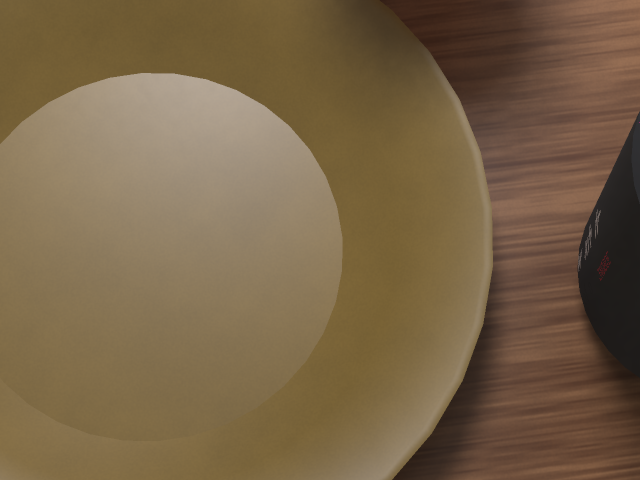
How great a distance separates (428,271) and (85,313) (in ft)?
0.35

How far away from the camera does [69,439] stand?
53.5 centimetres

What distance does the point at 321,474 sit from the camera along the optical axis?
520mm

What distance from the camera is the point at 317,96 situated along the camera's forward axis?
56.7 centimetres

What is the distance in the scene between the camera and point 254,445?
0.53 m

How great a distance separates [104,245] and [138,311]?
0.080ft

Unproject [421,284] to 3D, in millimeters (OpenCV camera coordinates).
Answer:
(31, 14, 541)

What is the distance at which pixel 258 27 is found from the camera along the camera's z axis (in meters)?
0.57

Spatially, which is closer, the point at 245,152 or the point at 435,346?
the point at 435,346

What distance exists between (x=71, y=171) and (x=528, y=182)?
0.15 m

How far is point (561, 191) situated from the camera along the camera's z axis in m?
0.57

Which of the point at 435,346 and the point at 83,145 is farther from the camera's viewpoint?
the point at 83,145

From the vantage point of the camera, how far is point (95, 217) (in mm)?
559

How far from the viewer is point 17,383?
1.778 ft

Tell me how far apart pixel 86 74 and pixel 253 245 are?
80 mm

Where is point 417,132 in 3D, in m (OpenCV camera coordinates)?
(0.031, -0.034, 0.554)

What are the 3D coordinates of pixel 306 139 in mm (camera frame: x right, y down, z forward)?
(-4, -32, 567)

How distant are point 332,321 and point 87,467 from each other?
0.09 meters

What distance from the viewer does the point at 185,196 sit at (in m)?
0.56
